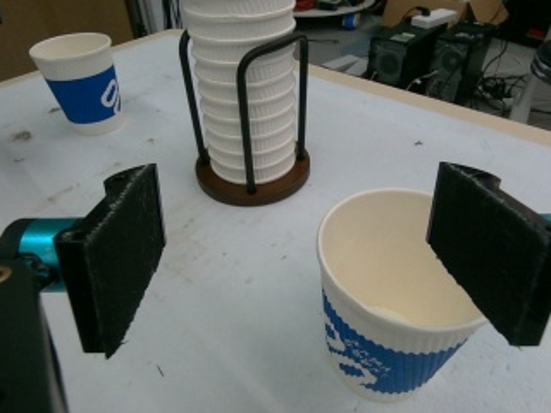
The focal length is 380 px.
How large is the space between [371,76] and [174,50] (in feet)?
3.913

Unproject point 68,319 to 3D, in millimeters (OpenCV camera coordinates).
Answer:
(-135, 73, 239)

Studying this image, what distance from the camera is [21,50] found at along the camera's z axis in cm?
165.1

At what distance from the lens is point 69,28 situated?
173.3cm

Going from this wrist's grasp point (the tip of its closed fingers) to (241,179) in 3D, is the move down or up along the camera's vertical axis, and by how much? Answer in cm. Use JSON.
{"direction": "up", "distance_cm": 2.9}

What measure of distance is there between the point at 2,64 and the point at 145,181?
2.044 metres

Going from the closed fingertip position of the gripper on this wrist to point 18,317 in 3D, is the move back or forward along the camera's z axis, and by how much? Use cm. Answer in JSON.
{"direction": "back", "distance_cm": 5.8}

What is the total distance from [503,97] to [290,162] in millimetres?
1870

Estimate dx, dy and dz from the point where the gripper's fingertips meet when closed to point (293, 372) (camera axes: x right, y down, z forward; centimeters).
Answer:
(0.4, 8.8, 9.9)

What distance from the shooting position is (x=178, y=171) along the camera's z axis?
36.2 cm

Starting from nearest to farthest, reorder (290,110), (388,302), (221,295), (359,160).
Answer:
(388,302)
(221,295)
(290,110)
(359,160)

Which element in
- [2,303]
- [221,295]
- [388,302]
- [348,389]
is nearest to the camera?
[2,303]

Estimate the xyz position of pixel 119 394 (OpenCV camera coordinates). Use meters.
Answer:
(-0.086, 0.104, 0.204)

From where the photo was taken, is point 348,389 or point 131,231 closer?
point 131,231

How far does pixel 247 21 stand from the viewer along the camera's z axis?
23.5 centimetres

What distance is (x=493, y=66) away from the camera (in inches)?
79.33

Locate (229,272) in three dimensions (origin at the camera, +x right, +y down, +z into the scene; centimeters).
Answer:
(-3.3, 4.7, 26.6)

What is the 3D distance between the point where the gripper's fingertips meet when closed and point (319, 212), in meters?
0.200

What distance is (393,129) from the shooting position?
1.333 ft

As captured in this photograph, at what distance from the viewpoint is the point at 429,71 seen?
162.4 centimetres

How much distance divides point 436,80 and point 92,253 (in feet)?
5.923

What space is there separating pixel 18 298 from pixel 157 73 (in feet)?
1.828

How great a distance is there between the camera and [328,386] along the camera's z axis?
205mm

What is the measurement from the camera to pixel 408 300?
0.729ft

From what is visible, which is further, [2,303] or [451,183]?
[451,183]

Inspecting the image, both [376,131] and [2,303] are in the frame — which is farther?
[376,131]

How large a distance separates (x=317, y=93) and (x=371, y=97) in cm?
6.7
